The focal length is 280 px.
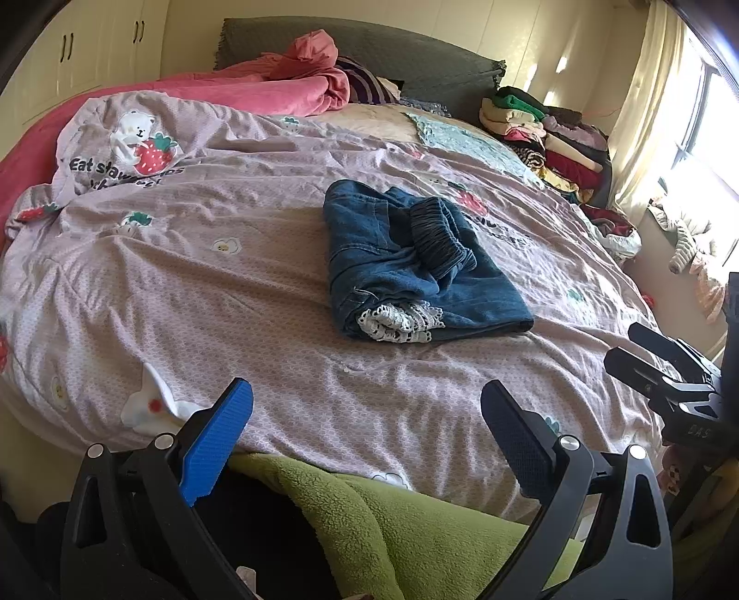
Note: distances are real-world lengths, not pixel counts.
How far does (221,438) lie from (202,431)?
0.011 meters

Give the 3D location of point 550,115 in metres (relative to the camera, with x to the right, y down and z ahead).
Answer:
(1.248, -1.275, 1.296)

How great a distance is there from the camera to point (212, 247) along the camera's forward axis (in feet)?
0.840

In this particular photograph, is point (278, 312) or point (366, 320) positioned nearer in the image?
point (366, 320)

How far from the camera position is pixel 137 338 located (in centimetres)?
16.5

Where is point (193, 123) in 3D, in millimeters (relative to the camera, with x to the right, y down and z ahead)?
(-316, -330, 368)

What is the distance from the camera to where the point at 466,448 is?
18.3 centimetres

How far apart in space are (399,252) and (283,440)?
160 millimetres

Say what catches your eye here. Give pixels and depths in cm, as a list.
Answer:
- duvet (231, 277): 21.9 cm
- green blanket (370, 517): 11.1 cm
- elastic waistband (441, 238): 22.6 cm

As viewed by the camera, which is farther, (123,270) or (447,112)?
(447,112)

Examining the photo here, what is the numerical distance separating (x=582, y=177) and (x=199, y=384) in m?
2.163

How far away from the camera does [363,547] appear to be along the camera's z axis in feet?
0.307

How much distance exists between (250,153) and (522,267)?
0.459 m

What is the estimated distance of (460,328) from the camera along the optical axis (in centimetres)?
22.1

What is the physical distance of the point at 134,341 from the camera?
0.163m

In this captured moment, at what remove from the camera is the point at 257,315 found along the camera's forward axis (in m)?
0.210

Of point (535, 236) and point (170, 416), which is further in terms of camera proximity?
point (535, 236)

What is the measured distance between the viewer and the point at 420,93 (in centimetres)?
158.4
